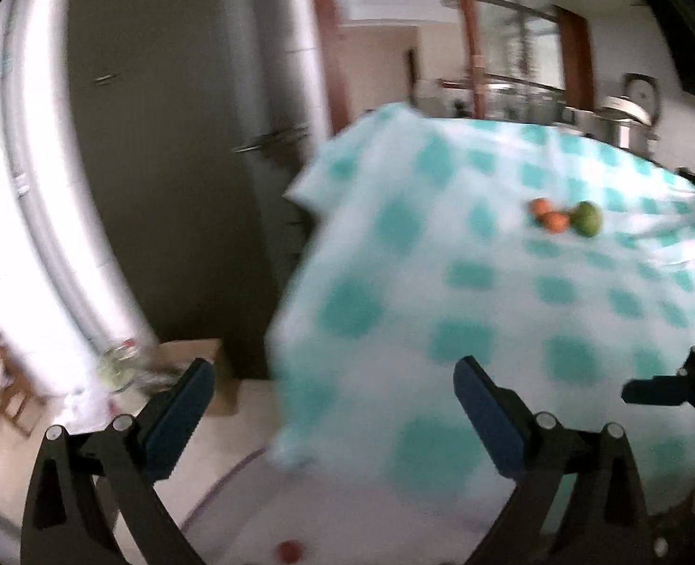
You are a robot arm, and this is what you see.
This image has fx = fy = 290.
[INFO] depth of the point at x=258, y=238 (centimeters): 71.1
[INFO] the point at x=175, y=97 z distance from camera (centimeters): 49.6
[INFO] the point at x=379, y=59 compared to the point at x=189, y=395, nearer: point at x=189, y=395
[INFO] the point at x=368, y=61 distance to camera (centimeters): 320.8
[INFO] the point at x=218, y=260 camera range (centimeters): 74.8
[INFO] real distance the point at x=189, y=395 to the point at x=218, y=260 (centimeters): 74.2
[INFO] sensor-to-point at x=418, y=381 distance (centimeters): 22.1
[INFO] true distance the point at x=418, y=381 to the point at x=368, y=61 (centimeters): 436.2
